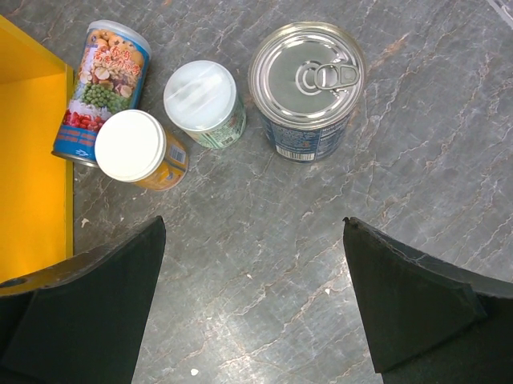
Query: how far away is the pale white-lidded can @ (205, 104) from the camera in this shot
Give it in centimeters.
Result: around 28 cm
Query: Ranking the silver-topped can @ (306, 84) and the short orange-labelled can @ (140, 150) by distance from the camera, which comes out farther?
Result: the short orange-labelled can
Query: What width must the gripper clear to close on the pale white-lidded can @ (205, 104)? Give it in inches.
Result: around 3 in
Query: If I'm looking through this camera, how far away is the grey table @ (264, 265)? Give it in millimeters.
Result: around 320 mm
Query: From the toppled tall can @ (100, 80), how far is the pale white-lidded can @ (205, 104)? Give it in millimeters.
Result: around 117 mm
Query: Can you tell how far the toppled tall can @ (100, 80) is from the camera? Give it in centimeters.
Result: around 31 cm
